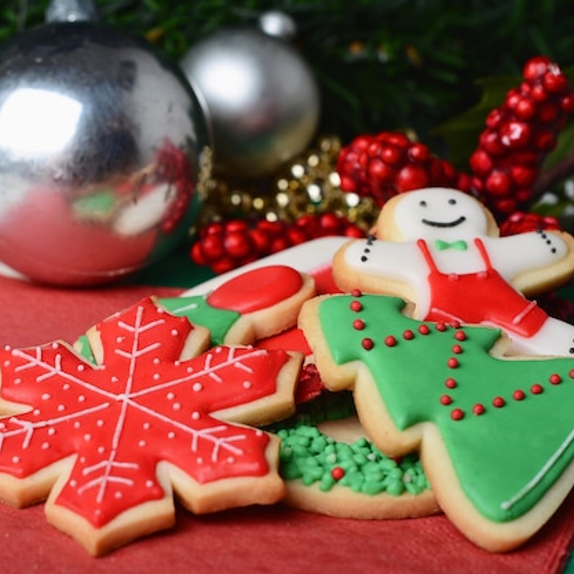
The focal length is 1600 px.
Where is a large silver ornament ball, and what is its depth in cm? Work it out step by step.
Location: (76, 154)
Edges: (32, 30), (123, 275)
Apparent size = √((123 − 32)² + (275 − 30)²) = 261 px
Real size ≈ 8.0 cm
Distance = focal length × real size ÷ apparent size = 1600 × 8.0 ÷ 261 = 49.0 cm
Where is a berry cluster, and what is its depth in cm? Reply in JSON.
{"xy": [420, 169], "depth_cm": 45.8}
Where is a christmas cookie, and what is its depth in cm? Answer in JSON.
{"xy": [127, 427], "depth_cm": 38.8}
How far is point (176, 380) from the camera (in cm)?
40.2
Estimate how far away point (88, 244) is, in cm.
49.5
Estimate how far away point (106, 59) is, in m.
0.491
